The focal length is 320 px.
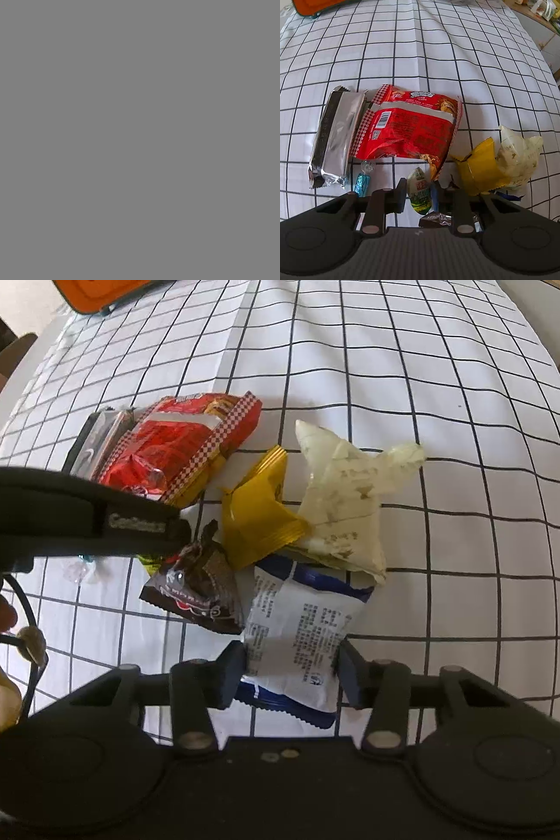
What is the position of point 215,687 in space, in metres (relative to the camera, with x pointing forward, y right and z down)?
(0.091, -0.020, 0.038)

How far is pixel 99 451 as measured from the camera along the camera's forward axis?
20.8cm

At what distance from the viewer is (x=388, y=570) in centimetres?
17.4

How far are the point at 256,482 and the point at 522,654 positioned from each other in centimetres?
18.5

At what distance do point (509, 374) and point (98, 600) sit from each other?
386 mm

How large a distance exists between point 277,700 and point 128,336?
0.412m

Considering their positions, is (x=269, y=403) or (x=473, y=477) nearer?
(x=473, y=477)

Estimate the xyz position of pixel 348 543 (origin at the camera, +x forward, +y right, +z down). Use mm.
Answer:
(148, 32, -8)

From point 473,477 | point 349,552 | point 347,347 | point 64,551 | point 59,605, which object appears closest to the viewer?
point 64,551

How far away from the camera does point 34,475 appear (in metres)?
0.055

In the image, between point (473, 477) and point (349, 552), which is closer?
point (349, 552)

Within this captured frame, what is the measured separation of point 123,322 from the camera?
30.1 centimetres

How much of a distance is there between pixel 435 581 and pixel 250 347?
9.52 inches

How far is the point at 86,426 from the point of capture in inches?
8.64

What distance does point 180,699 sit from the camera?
0.072 meters

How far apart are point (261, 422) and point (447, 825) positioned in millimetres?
231

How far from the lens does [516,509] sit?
0.169m

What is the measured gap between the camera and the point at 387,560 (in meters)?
0.175

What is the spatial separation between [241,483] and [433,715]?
6.47 inches

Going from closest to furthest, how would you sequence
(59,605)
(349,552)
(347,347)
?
(349,552), (59,605), (347,347)

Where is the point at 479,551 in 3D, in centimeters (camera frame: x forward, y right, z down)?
(16.7, 12.0, -0.6)

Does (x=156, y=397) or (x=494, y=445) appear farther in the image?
(x=156, y=397)

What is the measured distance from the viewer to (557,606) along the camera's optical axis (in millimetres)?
148
